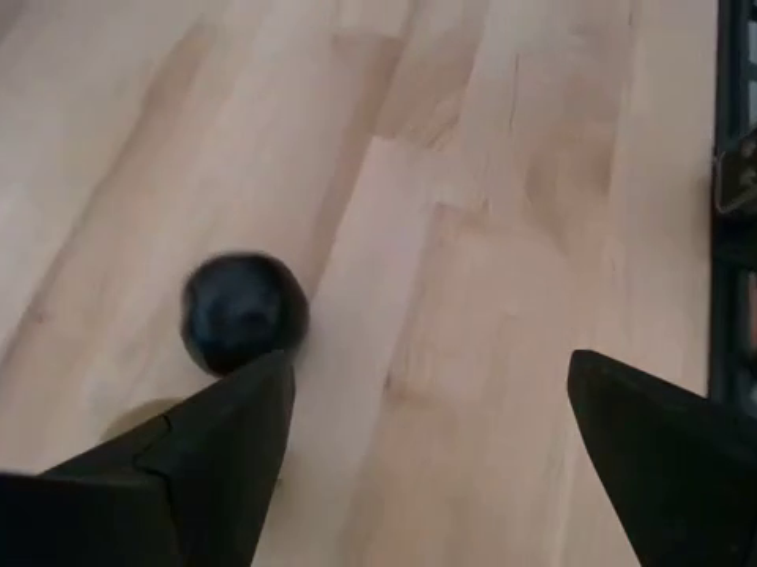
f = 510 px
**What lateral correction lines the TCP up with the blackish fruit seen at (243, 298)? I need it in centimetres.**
It comes to 7.0 centimetres left.

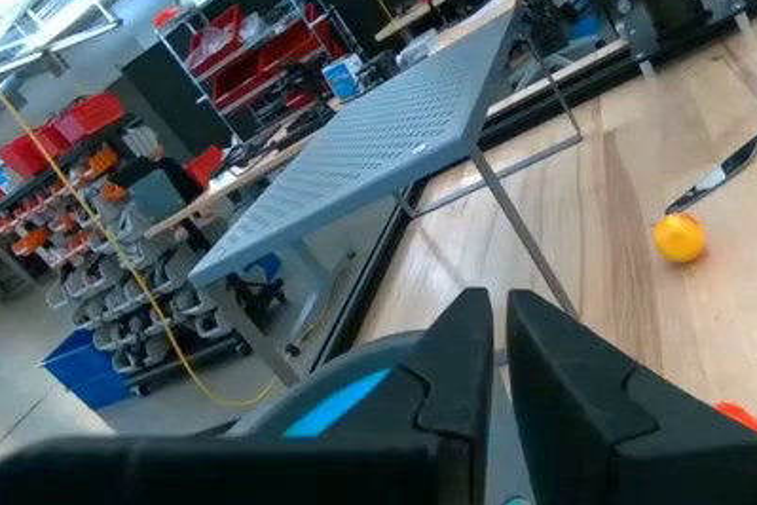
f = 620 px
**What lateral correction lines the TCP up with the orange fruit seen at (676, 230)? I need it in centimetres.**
It comes to 13.3 centimetres right.

